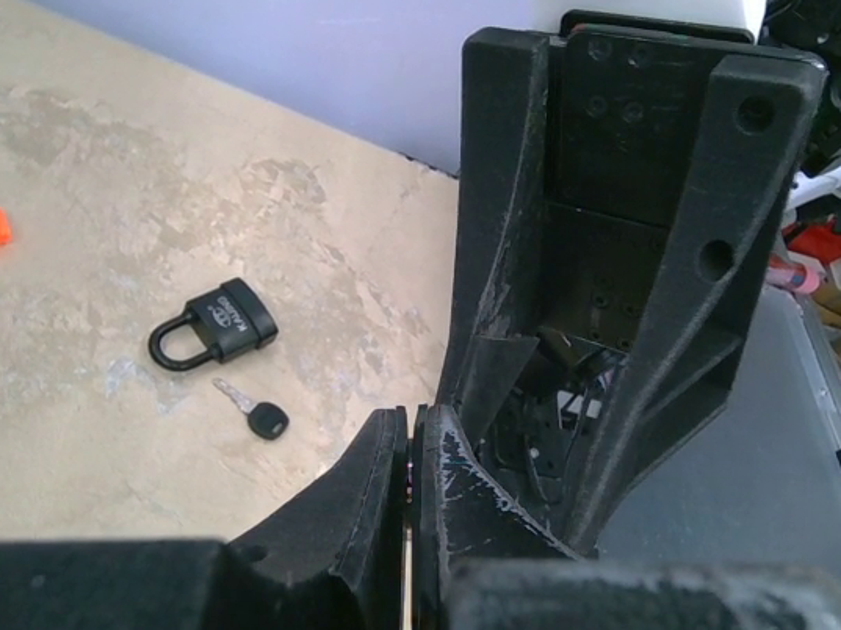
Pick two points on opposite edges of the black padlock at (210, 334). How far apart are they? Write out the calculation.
True size ≈ 5.2 cm
Edge pixels: (192, 299), (224, 360)
Size in pixels = √((224 - 192)² + (360 - 299)²) = 69 px
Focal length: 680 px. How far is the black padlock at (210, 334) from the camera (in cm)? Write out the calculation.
Depth = focal length · true size / size in pixels = 680 · 5.2 / 69 = 51.2 cm
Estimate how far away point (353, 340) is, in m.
0.579
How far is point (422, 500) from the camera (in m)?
0.091
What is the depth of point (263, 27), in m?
0.675
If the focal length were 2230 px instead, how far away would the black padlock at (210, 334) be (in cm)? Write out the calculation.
Depth = focal length · true size / size in pixels = 2230 · 5.2 / 69 = 168.1 cm
